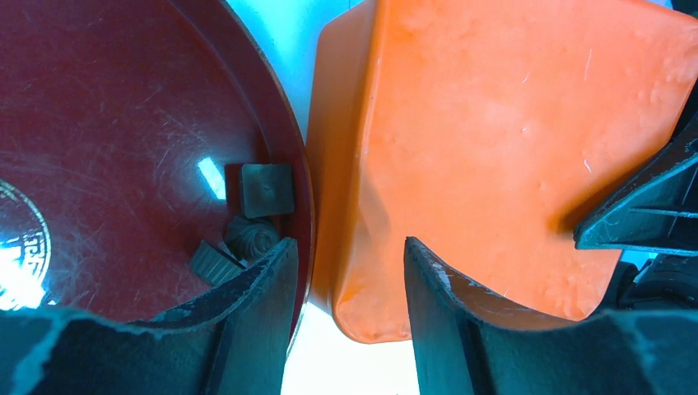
Input: What's the straight distance from the surface at [286, 15] over to the surface at [583, 230]? Use a full sentence.
Output: The surface at [286, 15] and the surface at [583, 230] sit about 8 inches from each other.
Input: The surface at [143, 246] is how far from the camera? Use a full sentence.
Output: The estimated depth of the surface at [143, 246] from the camera is 7 inches.
Input: what depth is the surface at [314, 227] at
Tell me briefly.
Output: The surface at [314, 227] sits 8 inches from the camera.
Input: What depth does the camera see the surface at [170, 285] at? Use a full sentence.
Output: The estimated depth of the surface at [170, 285] from the camera is 7 inches.
Input: Estimate how far the surface at [314, 227] lies from the surface at [150, 117] in the physical scene. Use a full sentence.
Output: distance from the surface at [150, 117] to the surface at [314, 227] is roughly 4 inches
Input: How far apart, point to point, are the surface at [170, 285] and the surface at [143, 246]? Use a full sentence.
Output: The direct distance between the surface at [170, 285] and the surface at [143, 246] works out to 1 inch.
Input: Which one is closer to the lens, the surface at [583, 230] or the surface at [365, 176], in this image? Use a full sentence.
Output: Measured from the camera, the closer of the surface at [583, 230] and the surface at [365, 176] is the surface at [365, 176].
